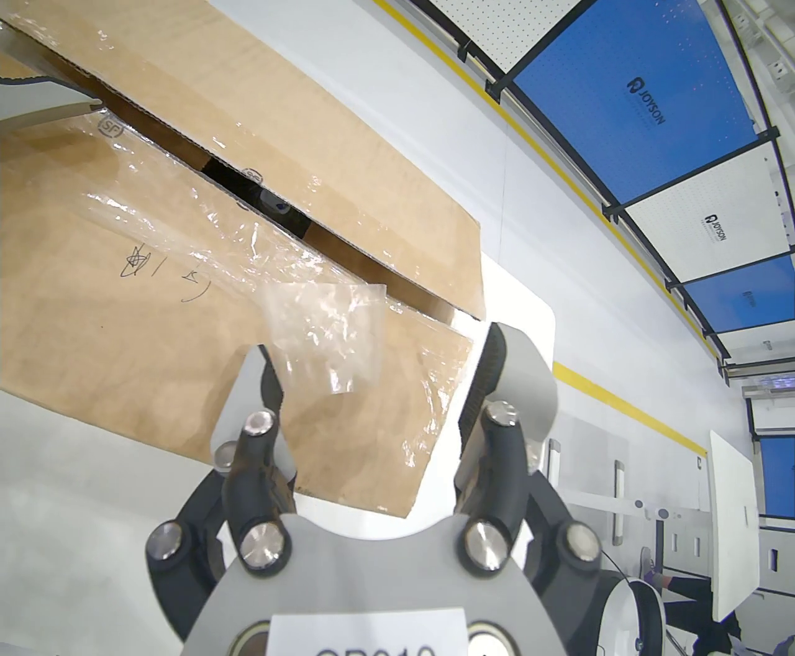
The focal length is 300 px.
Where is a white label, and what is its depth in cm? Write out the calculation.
Location: (412, 632)
Opposite edges: (269, 632), (467, 632)
Span in pixels = 467 − 269 = 198 px
True span ≈ 3.8 cm
Distance = focal length × true span ÷ span in pixels = 300 × 3.8 ÷ 198 = 5.8 cm
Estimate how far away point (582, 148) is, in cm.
198.3
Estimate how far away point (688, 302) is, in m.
2.986
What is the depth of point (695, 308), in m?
3.030
